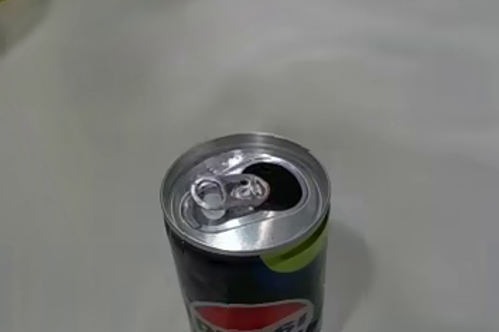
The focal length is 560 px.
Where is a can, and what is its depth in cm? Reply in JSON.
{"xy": [248, 239], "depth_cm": 16.0}
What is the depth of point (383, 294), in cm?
26.8
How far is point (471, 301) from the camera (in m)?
0.262
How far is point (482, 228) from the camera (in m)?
0.292
